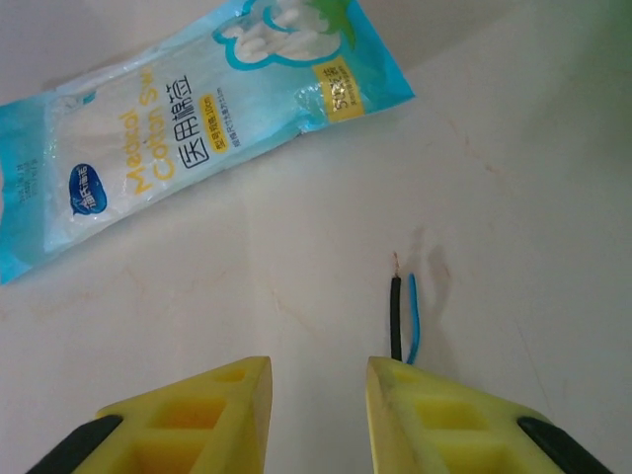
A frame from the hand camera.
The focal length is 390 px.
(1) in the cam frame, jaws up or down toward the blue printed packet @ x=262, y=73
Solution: Up
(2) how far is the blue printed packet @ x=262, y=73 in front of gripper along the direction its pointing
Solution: 9.4 cm
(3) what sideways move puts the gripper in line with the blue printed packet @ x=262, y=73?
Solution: 2.2 cm left
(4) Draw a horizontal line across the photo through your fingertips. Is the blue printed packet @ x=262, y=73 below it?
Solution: No
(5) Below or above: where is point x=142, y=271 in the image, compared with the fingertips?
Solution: Above
